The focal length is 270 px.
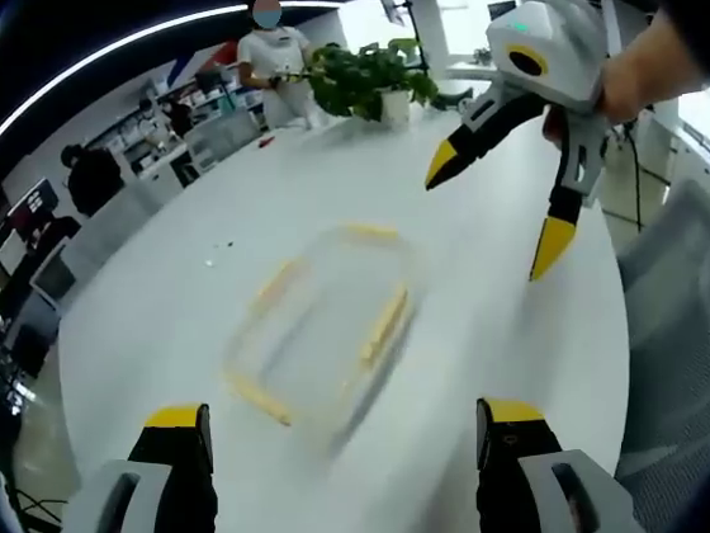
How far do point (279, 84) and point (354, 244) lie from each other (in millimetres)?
1271

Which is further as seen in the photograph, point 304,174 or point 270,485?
point 304,174

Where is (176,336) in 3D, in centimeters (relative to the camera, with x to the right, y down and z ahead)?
(-24.6, 9.5, 30.4)

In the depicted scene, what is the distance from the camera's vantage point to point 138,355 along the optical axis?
291 mm

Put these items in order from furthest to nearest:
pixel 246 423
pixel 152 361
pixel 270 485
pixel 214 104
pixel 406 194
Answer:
1. pixel 214 104
2. pixel 406 194
3. pixel 152 361
4. pixel 246 423
5. pixel 270 485

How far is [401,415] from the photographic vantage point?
0.19 m

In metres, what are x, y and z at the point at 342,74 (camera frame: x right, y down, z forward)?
(-0.025, -0.500, 0.571)

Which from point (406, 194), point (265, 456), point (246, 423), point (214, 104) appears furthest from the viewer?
point (214, 104)

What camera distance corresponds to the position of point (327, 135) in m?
0.79

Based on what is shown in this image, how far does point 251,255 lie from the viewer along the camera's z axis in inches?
15.56

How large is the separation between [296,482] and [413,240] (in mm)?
299

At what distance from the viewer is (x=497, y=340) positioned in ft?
0.72

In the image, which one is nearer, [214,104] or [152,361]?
[152,361]

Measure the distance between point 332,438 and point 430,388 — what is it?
0.09 meters

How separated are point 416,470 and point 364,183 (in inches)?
17.60

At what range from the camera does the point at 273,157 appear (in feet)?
2.46

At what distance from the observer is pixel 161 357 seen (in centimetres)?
28.3

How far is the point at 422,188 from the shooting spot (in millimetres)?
427

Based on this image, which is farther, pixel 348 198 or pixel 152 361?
pixel 348 198

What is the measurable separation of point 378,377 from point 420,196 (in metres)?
0.29

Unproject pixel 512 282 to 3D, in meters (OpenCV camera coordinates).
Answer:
(0.173, 0.015, 0.259)

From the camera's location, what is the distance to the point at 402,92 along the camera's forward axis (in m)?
0.61

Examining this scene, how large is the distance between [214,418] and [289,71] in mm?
1476
